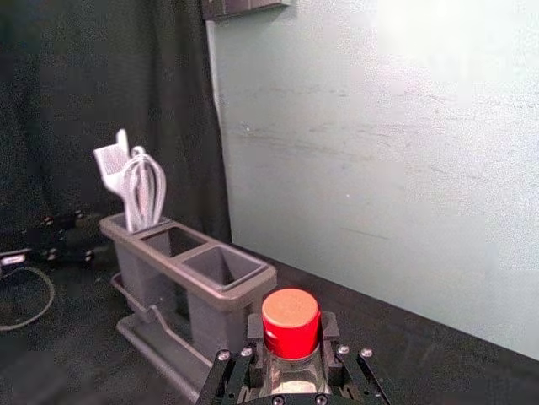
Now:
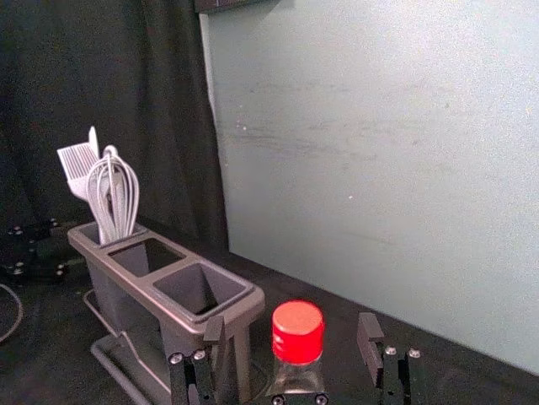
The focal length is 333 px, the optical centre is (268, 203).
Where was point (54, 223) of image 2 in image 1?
[79, 214]
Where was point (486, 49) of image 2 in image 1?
[472, 61]
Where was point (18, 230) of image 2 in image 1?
[48, 221]
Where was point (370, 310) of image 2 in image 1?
[364, 296]
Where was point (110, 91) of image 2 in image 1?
[121, 92]
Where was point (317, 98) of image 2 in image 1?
[318, 102]
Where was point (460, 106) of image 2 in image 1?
[448, 112]
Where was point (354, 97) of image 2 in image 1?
[351, 102]
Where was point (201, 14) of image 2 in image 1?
[208, 21]
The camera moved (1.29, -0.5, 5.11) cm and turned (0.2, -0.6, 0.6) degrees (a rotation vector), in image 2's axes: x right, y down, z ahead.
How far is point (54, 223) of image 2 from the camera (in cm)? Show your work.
Same point in image 1: (79, 214)
Lens distortion: small
With the camera's turn undone = (79, 214) rotated by (-0.2, 0.6, -0.6) degrees = (84, 217)
Parallax in x = 84 - 54 = 30 px
Pixels from centre = 84 - 268 = -184 px
Depth = (focal length * move right - pixels from centre * move ahead) / parallax = (333 * 1.29 - (-184) * 5.11) / 30 = (429.57 - (-940.24)) / 30 = 1369.81 / 30 = 45.7 cm
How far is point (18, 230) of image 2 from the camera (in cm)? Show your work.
Same point in image 1: (48, 221)
Lens distortion: small
With the camera's turn undone = (48, 221) rotated by (-0.2, 0.6, -0.6) degrees = (53, 224)
Parallax in x = 53 - 18 = 35 px
Pixels from centre = 53 - 268 = -215 px
Depth = (focal length * move right - pixels from centre * move ahead) / parallax = (333 * 1.29 - (-215) * 5.11) / 35 = (429.57 - (-1098.65)) / 35 = 1528.22 / 35 = 43.7 cm
